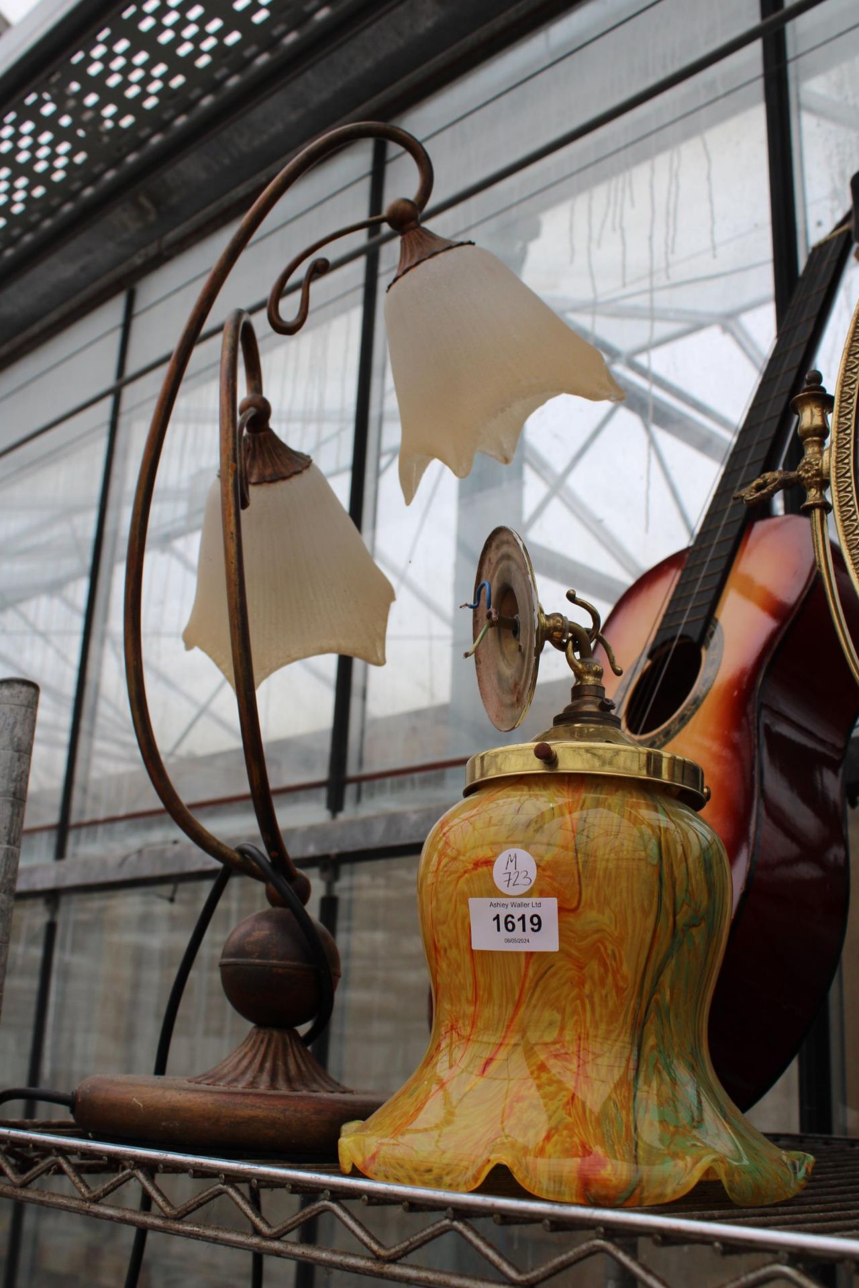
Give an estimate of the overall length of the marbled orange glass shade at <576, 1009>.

0.182 meters.

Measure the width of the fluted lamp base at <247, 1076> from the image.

0.123 meters.

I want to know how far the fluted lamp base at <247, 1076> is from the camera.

0.889 meters.

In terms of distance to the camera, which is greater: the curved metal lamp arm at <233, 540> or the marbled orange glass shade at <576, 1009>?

The curved metal lamp arm.

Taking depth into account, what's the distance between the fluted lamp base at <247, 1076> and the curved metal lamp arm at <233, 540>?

0.275 meters.

